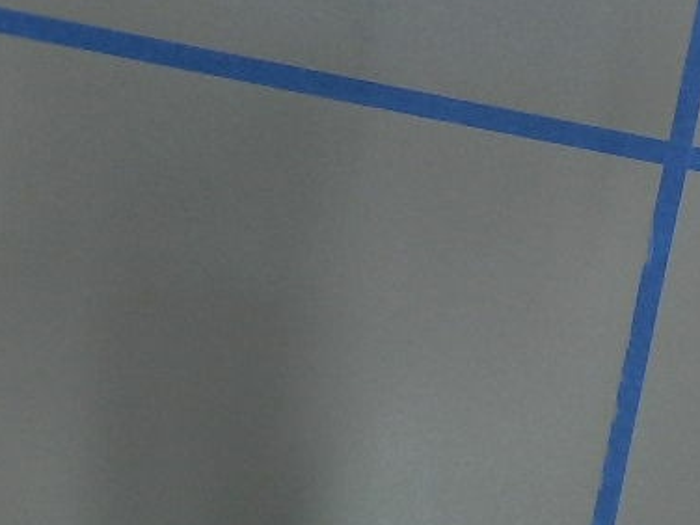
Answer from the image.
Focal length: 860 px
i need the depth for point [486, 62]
approx. 0.350 meters
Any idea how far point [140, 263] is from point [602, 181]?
approx. 0.191 meters
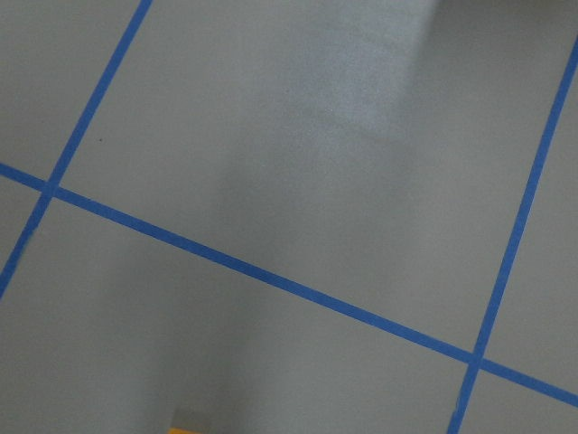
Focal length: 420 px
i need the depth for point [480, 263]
approx. 0.377 meters
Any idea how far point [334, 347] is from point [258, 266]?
approx. 0.096 meters
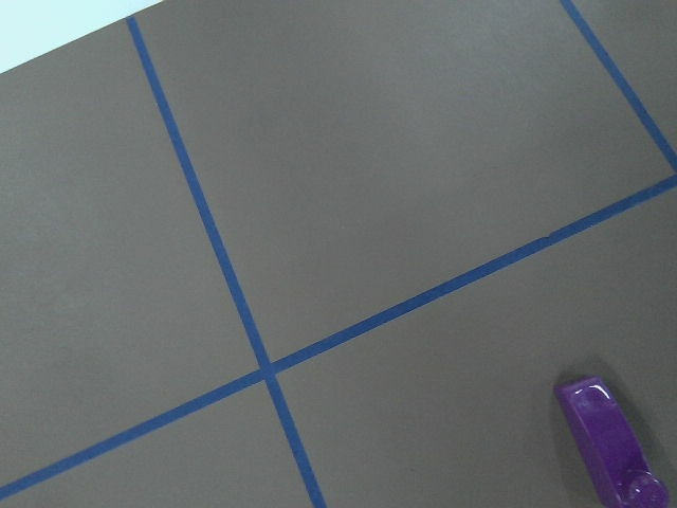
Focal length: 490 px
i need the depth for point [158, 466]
approx. 0.412 meters
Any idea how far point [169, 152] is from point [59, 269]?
approx. 0.149 meters
